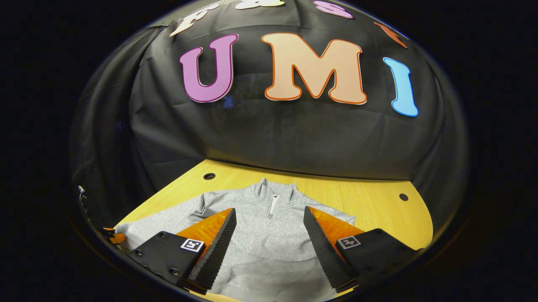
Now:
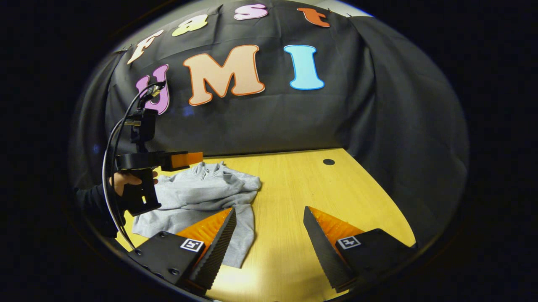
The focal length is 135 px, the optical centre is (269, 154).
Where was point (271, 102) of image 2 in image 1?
[371, 120]
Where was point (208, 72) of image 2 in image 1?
[299, 58]
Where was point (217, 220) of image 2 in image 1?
on the gripper
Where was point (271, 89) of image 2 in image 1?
[371, 104]
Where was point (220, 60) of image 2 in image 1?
[315, 48]
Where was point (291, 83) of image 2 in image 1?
[393, 103]
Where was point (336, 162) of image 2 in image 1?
[409, 198]
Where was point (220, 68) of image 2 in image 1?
[318, 58]
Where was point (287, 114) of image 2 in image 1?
[382, 138]
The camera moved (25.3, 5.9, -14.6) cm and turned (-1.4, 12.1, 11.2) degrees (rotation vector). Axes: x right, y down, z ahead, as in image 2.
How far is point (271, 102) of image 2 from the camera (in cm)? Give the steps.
In image 1: (371, 120)
Lens distortion: too large to triangulate
Estimated depth ≈ 59.4 cm
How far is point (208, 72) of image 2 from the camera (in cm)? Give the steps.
In image 1: (299, 58)
Lens distortion: too large to triangulate
Estimated depth ≈ 48.6 cm
